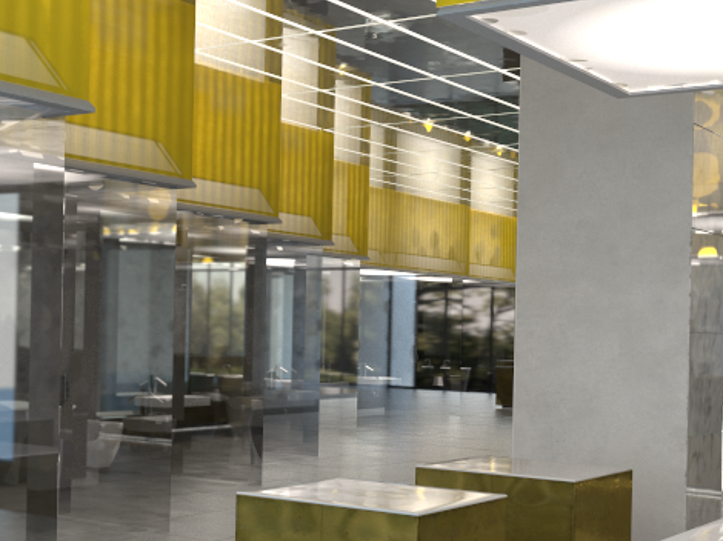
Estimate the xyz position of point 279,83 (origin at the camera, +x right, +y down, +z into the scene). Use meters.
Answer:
(-1.18, -2.74, 20.03)

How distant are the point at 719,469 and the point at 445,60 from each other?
6.40 m

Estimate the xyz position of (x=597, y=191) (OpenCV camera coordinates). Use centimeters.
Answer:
(221, -78, 1469)

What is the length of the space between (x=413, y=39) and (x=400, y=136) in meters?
8.39

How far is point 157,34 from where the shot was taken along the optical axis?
47.1 ft

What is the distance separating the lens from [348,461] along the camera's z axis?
79.4 ft

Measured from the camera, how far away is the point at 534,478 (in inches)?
456

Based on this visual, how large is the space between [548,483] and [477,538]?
6.60 ft

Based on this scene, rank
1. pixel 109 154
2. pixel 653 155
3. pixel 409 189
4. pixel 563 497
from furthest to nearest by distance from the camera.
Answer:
pixel 409 189 > pixel 653 155 > pixel 109 154 > pixel 563 497

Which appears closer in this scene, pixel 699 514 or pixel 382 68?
pixel 699 514

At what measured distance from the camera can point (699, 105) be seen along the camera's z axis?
14519mm

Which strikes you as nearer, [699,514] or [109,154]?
[109,154]

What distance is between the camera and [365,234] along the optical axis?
30.1 m

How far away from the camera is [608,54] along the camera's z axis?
9.69 m

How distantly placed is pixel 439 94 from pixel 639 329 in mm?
7780

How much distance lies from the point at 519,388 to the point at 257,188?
5.97 metres

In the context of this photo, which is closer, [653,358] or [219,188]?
[653,358]

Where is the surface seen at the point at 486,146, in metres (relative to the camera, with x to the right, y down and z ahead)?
(2.22, -2.35, 27.40)

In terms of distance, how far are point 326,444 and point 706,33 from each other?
1927 centimetres

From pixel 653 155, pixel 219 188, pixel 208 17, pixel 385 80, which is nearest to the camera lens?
pixel 653 155

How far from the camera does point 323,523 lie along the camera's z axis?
29.6 feet

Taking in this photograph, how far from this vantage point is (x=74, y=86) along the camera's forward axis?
9.47m

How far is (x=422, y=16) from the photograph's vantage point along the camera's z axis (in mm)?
16183
